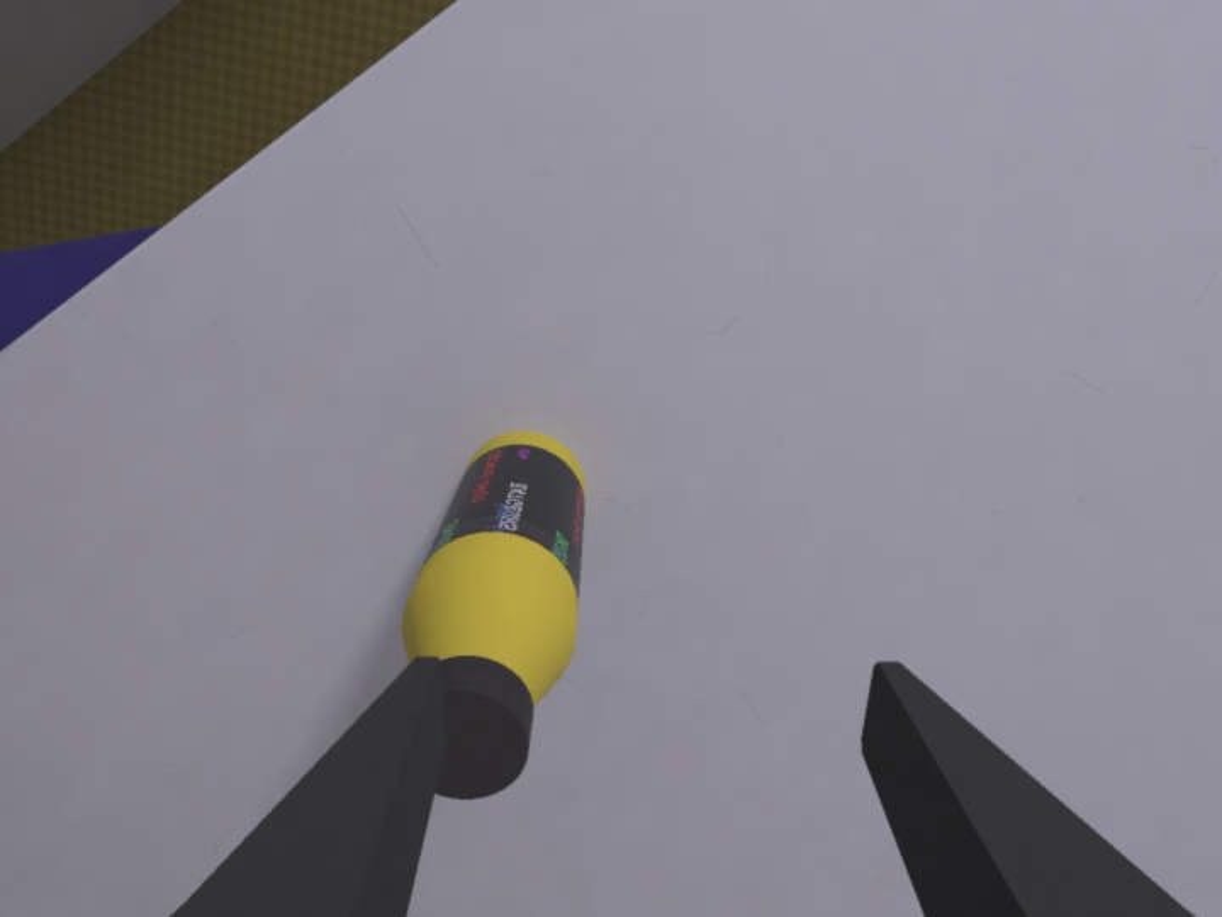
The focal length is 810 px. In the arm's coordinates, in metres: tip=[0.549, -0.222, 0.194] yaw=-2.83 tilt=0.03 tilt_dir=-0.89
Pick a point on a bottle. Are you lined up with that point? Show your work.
Bottle: at (499, 605)
Where the gripper would land: (627, 376)
Offset right in the picture ≈ -0.034 m
Offset up in the picture ≈ -0.028 m
Picture right, in the arm's axes = (cos(yaw), sin(yaw)) = (cos(-2.83), sin(-2.83)) = (-0.952, -0.307)
Picture up, in the arm's axes = (-sin(yaw), cos(yaw)) = (0.307, -0.952)
Move = offset right × picture right + offset up × picture up = -0.034 × (-0.952, -0.307) + (-0.028) × (0.307, -0.952) = (0.024, 0.037) m
Goal = tip + move = (0.549, -0.222) + (0.024, 0.037) = (0.573, -0.185) m
Length of the move = √(0.024² + 0.037²) = 0.044 m
Lined up (within 0.02 m)? 0.044 ≥ 0.02, so no
